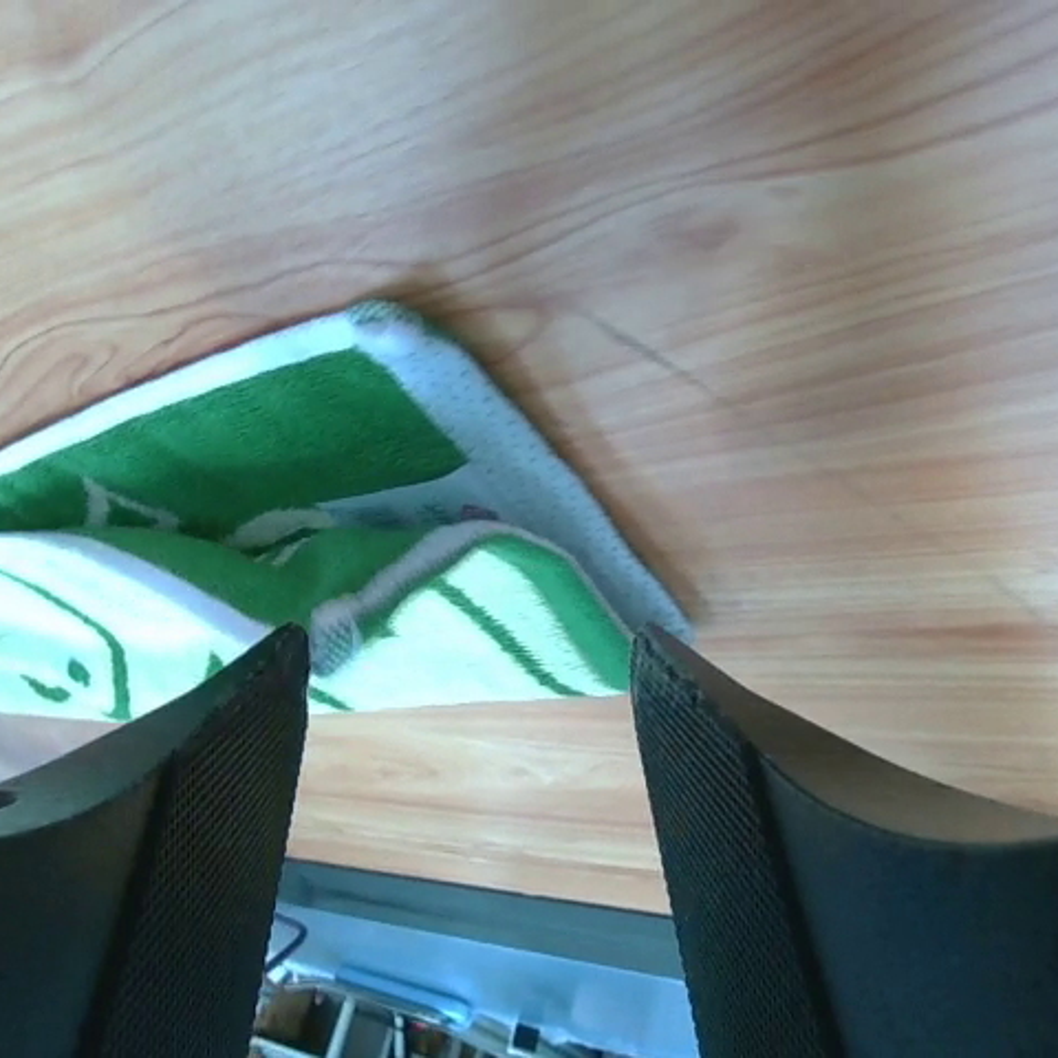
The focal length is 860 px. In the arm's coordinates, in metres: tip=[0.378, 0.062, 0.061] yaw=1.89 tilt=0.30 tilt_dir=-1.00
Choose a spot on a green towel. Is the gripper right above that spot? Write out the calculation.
Green towel: pixel (327, 474)
Where the gripper would land: (528, 474)
Offset right in the picture ~ -0.045 m
Offset up in the picture ~ -0.015 m
Picture right, in the arm's axes = (cos(yaw), sin(yaw)) = (cos(1.89), sin(1.89)) = (-0.314, 0.949)
Picture up, in the arm's axes = (-sin(yaw), cos(yaw)) = (-0.949, -0.314)
Move = offset right * picture right + offset up * picture up = -0.045 * (-0.314, 0.949) + (-0.015) * (-0.949, -0.314) = (0.028, -0.038) m
Target = tip + move = (0.378, 0.062) + (0.028, -0.038) = (0.406, 0.024) m
Distance to move = sqrt(0.028**2 + (-0.038)**2) = 0.047 m
Lined up (within 0.02 m)? 0.047 >= 0.02, so no
